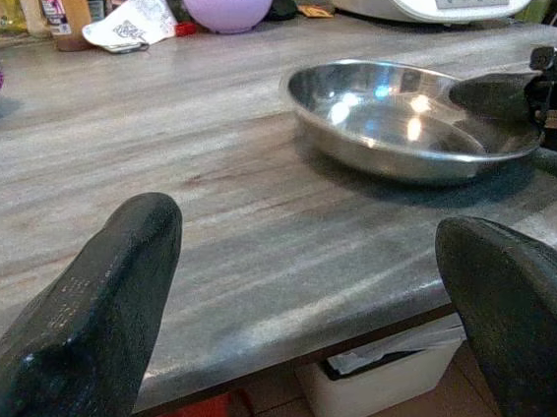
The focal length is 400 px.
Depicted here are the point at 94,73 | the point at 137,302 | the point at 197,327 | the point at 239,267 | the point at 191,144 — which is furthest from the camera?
the point at 94,73

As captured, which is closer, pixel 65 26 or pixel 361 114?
pixel 361 114

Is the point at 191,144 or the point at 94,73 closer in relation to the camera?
the point at 191,144

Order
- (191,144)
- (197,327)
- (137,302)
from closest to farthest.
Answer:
(137,302) → (197,327) → (191,144)

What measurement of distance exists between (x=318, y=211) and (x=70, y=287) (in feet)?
0.507

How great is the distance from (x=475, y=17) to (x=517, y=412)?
0.612 meters

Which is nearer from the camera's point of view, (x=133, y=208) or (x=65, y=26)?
(x=133, y=208)

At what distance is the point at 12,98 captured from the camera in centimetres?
36.2

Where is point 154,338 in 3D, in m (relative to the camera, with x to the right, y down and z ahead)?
(-0.026, 0.028, 0.084)

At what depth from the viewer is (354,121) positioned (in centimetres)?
28.2

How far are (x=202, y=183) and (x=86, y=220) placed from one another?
0.065 metres

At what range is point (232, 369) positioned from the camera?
0.145 meters

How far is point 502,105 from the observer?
23.7 cm

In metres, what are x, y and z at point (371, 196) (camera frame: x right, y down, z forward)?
(0.051, -0.007, 0.218)

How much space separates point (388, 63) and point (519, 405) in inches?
10.54

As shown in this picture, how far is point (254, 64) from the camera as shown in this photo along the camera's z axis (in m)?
0.437

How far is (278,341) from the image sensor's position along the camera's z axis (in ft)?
0.485

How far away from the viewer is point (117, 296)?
64mm

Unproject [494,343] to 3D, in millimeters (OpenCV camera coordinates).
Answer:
(43, 27, 78)

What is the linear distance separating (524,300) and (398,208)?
5.58 inches

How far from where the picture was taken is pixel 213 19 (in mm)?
547

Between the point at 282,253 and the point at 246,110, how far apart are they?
176 millimetres

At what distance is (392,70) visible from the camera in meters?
0.294
